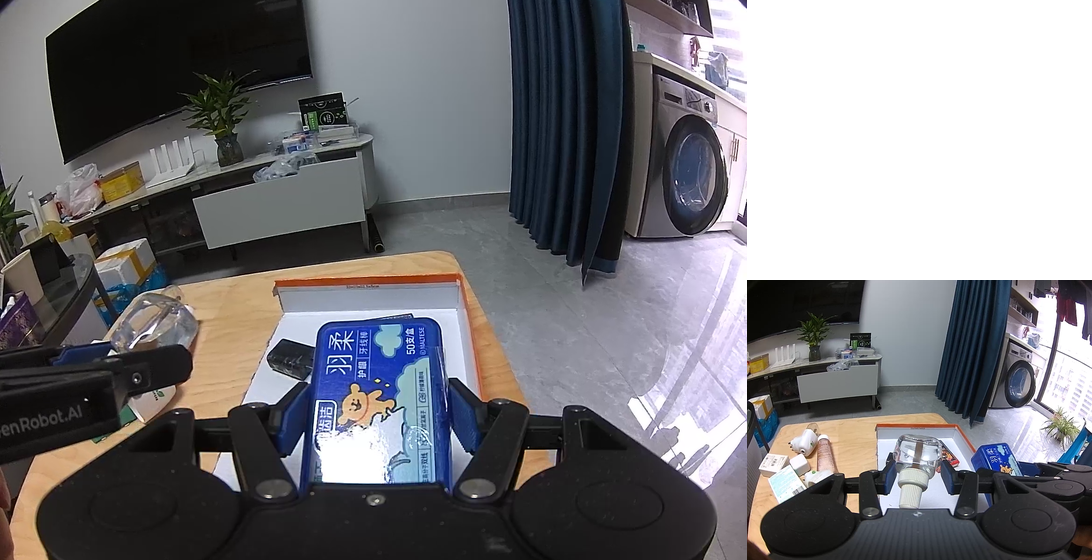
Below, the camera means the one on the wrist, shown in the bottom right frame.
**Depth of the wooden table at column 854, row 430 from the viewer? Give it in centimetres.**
44.7

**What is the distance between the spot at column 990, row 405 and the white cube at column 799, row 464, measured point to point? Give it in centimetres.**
186.5

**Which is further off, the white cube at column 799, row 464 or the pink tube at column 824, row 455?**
pink tube

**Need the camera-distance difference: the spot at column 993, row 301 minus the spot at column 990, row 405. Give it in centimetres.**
-86.8

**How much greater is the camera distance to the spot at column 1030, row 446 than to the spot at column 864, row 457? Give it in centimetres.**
90.5

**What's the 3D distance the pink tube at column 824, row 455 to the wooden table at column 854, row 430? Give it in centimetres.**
14.1

